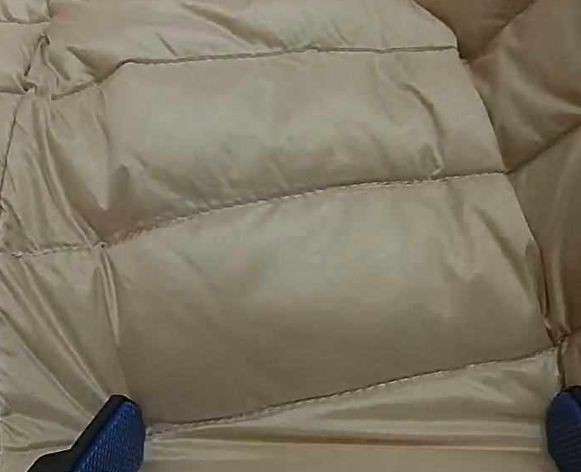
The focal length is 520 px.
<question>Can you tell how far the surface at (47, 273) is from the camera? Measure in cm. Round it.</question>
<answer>12 cm</answer>
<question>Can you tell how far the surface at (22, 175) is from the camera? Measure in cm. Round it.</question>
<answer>13 cm</answer>
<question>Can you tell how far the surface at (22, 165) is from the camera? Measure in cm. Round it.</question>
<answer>13 cm</answer>
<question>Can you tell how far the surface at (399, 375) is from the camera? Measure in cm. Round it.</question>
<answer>11 cm</answer>
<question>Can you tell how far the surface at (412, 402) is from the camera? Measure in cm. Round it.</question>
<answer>11 cm</answer>
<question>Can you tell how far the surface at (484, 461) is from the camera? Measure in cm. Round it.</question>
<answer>10 cm</answer>
